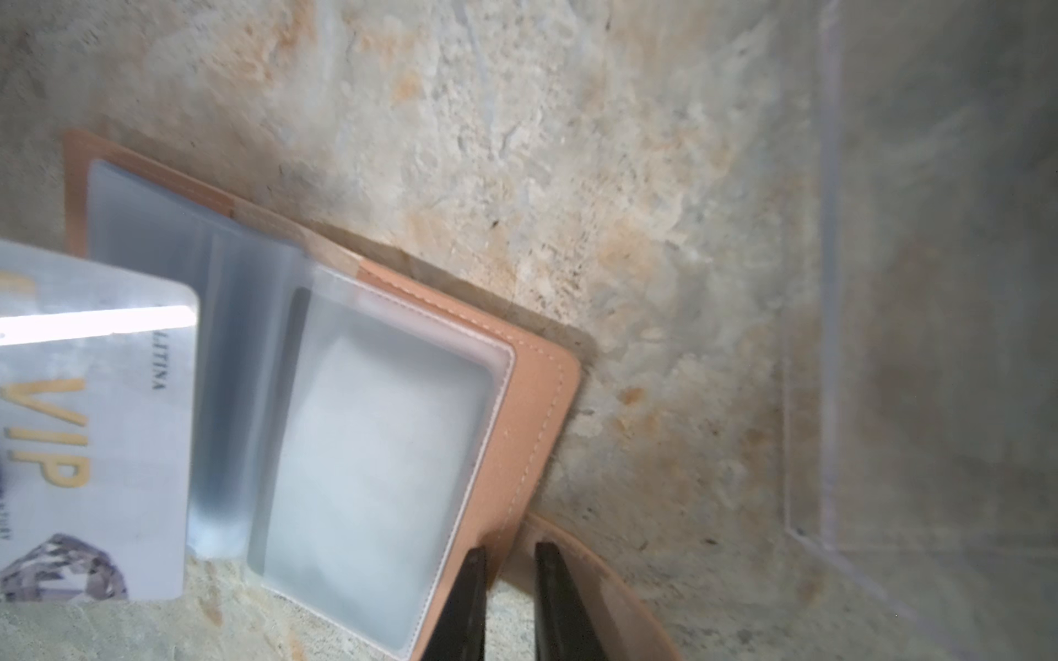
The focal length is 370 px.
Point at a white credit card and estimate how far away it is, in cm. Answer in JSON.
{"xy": [97, 326], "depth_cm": 7.6}
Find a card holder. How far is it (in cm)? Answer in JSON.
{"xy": [383, 407], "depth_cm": 9.9}
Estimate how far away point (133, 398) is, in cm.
8.1
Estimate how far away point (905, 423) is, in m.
0.073
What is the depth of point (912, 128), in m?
0.066
